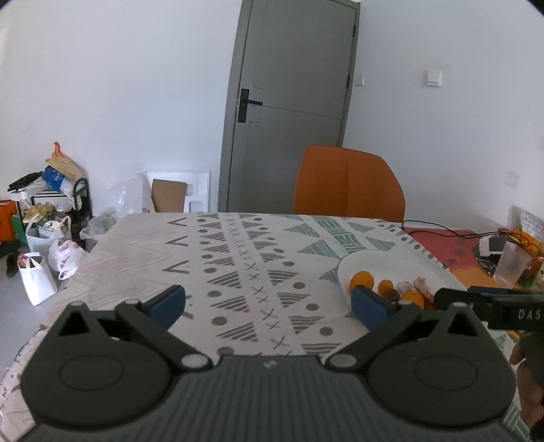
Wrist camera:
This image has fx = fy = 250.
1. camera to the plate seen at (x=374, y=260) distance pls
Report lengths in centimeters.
40.8 centimeters
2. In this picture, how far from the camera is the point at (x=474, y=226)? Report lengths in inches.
30.9 inches
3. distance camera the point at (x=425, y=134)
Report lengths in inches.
40.4 inches
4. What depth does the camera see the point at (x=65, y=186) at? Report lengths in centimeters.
123.8 centimeters
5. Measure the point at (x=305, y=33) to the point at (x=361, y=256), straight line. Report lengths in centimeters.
173.5 centimeters
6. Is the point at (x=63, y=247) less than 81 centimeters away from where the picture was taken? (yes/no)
no
